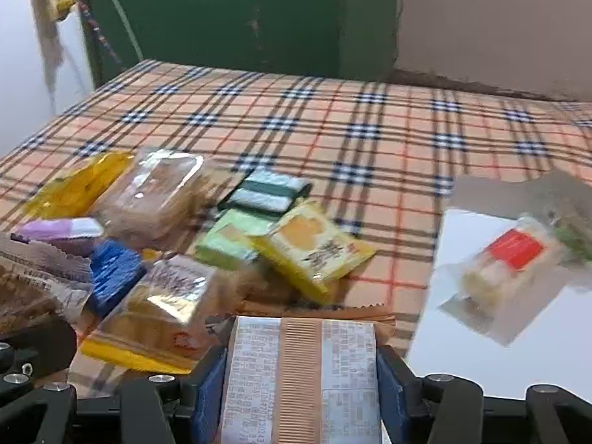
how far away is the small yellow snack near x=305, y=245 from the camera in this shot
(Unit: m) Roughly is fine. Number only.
0.33
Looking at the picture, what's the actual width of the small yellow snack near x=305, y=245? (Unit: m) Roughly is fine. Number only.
0.06
